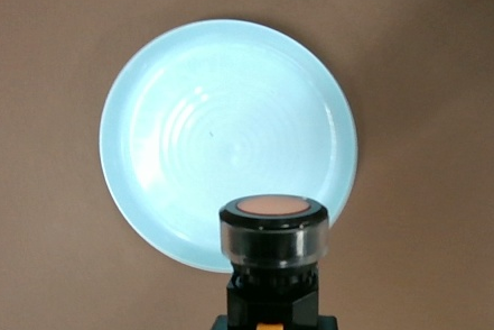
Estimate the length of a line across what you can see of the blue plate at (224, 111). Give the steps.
Physical size: about 18.4 cm
Edge pixels: (111, 193), (337, 85)
Size in the image = sqrt((337 - 111)^2 + (193 - 85)^2) = 250 px
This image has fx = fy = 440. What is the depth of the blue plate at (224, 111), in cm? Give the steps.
Distance = focal length * physical size / size in the image = 440 * 18.4 / 250 = 32.4 cm
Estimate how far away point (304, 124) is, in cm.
32.5
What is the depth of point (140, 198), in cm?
33.0
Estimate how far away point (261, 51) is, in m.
0.31
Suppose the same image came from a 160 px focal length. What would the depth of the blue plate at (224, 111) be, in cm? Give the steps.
Distance = focal length * physical size / size in the image = 160 * 18.4 / 250 = 11.8 cm
